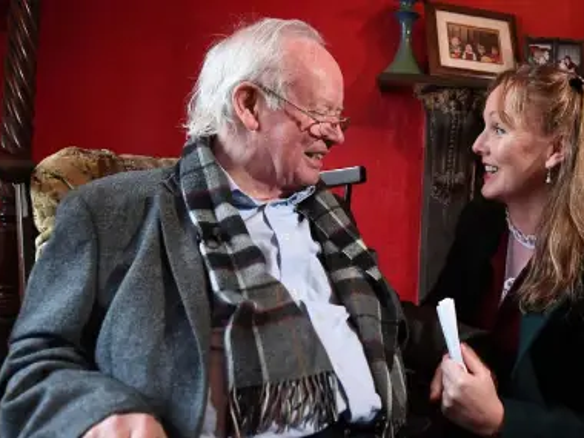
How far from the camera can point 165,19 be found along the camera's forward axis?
7.54 feet

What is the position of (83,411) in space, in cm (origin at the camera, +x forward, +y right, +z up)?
(95, -27, -25)

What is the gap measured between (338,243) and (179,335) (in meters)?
0.38

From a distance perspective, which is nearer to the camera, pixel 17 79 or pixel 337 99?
pixel 337 99

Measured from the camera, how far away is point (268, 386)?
3.44 feet

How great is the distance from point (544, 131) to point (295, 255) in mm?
647

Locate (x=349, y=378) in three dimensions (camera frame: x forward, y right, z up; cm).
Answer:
(116, 9, -26)

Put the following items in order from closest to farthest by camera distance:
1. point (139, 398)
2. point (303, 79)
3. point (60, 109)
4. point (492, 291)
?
point (139, 398)
point (303, 79)
point (492, 291)
point (60, 109)

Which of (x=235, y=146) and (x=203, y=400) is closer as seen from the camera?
(x=203, y=400)

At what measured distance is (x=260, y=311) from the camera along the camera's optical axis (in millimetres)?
1094

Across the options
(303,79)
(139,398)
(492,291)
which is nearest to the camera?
(139,398)

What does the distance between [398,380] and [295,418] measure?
24 cm

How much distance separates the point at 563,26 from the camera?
248 cm

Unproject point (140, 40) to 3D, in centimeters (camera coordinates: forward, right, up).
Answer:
(229, -48, 56)

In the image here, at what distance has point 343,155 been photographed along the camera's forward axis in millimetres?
2391

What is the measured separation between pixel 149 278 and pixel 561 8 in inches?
79.1

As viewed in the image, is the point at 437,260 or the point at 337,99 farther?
the point at 437,260

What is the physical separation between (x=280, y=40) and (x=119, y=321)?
54 cm

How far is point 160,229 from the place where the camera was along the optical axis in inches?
45.1

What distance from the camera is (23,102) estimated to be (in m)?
1.80

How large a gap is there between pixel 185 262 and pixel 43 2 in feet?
4.81

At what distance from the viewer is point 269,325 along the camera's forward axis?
1.09 m

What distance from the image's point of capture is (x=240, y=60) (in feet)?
4.07
